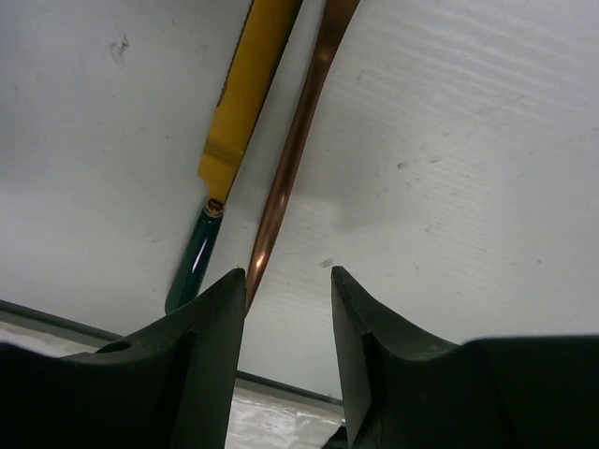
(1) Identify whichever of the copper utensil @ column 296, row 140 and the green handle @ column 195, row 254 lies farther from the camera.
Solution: The green handle
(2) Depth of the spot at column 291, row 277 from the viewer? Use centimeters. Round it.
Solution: Approx. 18 cm
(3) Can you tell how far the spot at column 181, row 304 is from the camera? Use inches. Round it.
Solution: Approx. 8 in
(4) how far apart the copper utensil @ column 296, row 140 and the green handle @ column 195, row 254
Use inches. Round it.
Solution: Approx. 3 in
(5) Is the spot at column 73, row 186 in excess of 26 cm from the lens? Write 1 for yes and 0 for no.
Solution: 0
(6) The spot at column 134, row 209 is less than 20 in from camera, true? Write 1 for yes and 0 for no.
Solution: 1
